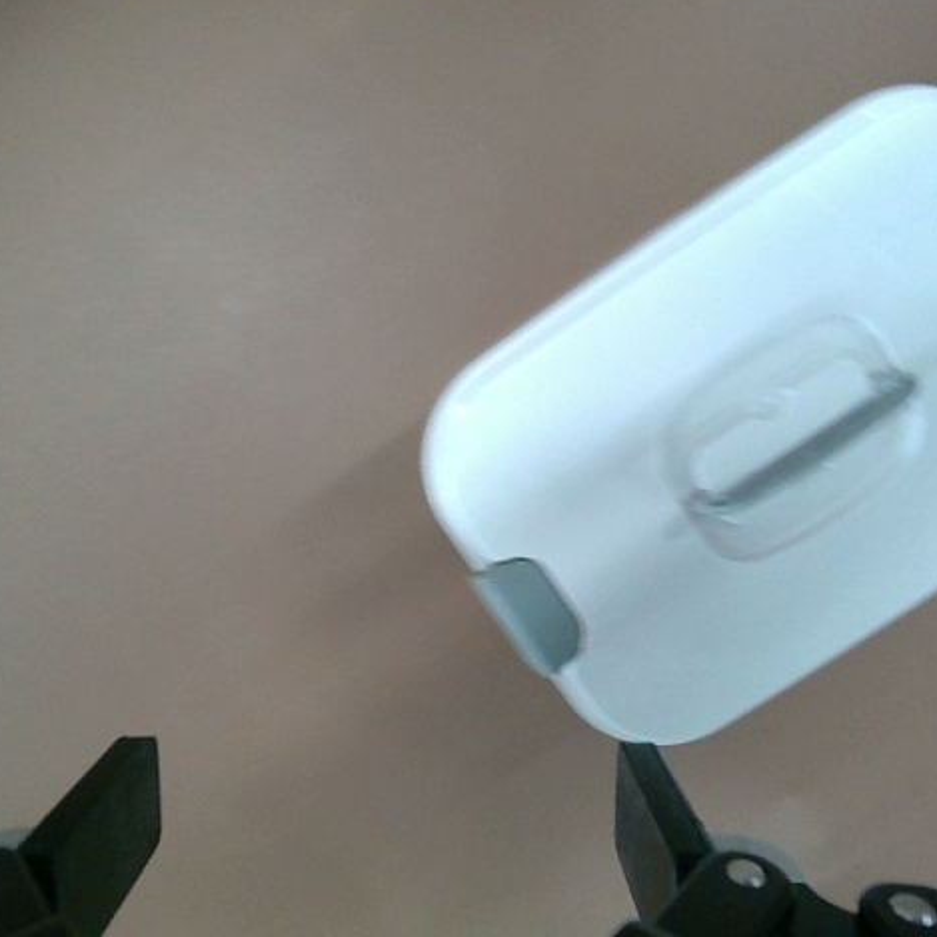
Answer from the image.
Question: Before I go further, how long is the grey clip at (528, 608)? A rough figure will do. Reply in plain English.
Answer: 6 cm end to end.

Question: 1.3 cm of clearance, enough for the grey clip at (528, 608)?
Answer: No.

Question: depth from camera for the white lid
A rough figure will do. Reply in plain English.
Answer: Around 38 cm.

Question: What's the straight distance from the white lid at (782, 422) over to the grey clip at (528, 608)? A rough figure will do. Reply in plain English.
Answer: Estimated: 16 cm.

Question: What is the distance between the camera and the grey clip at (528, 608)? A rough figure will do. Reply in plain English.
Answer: Somewhere near 39 cm.

